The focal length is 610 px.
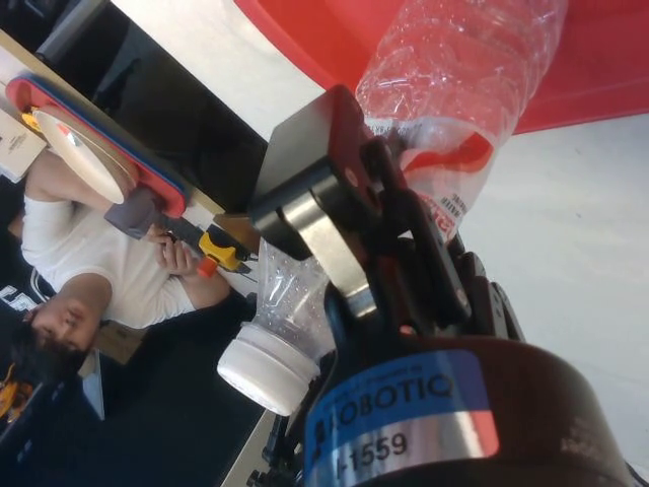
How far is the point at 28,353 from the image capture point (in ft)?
6.09

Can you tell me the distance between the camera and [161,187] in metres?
1.24

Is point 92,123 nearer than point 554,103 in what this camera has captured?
No

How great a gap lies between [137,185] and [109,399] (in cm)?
210.2

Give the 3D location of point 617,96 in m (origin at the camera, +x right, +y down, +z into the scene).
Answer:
(0.143, -0.078, 0.307)

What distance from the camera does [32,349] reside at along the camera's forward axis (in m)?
1.85

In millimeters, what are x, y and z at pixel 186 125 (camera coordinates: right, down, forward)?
(-375, -347, 1657)

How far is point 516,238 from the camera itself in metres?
0.52

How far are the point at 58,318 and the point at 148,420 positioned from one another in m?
1.25

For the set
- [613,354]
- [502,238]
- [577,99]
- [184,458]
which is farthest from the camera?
[184,458]

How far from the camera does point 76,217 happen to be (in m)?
1.78

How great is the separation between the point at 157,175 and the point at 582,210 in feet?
2.99

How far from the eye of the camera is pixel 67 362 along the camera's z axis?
187.1 cm

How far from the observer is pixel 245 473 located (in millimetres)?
1330

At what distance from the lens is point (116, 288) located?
6.111 feet

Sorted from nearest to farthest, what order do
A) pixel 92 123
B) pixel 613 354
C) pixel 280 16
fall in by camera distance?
pixel 280 16 < pixel 613 354 < pixel 92 123

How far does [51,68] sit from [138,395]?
6.948 ft

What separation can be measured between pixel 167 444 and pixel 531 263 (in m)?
2.65

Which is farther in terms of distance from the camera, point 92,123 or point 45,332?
point 45,332

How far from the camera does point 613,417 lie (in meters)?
0.78

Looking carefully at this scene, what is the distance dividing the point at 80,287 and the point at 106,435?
4.982 feet

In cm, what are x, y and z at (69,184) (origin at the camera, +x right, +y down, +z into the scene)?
(-63.7, -17.5, 154.1)

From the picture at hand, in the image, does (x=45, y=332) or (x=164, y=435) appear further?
(x=164, y=435)
